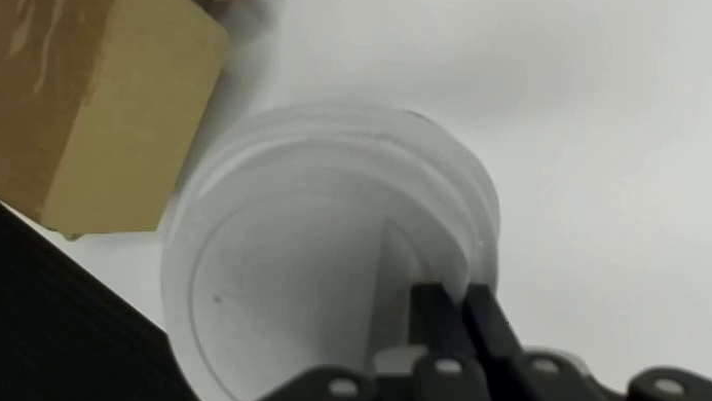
I'd like the distance from the camera to the spot at (685, 329). In cm, please. Digits only.
Answer:
29.6
I'd like the distance from the camera to the spot at (487, 56). In cm, please. Digits only.
Answer:
28.2
I'd like the distance from the camera to the spot at (81, 281). In cm, please. Digits only.
Answer:
127.4
I'd like the distance from the camera to the spot at (552, 161). In cm, please. Digits only.
Answer:
28.8
I'd like the distance from the camera to the spot at (225, 366). In cm, please. Digits only.
Answer:
17.9
I'd like the distance from the camera to the spot at (271, 1). In cm, please. Digits only.
Answer:
29.1
